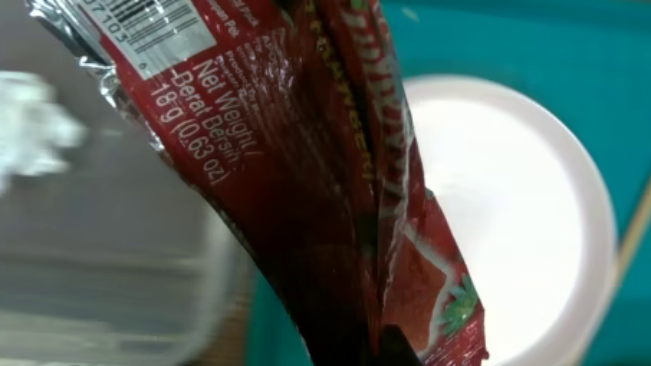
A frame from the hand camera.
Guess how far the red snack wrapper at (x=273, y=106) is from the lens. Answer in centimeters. The camera is 8.7 centimeters from the red snack wrapper at (x=273, y=106).
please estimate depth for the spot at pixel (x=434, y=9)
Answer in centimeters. It's about 27.3 centimeters away.
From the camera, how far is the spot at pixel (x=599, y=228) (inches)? Close to 9.8 inches.
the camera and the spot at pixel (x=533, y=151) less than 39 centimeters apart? yep
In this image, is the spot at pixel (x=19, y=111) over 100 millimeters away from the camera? yep
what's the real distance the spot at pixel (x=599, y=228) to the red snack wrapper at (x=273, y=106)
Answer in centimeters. It comes to 23.5 centimeters.
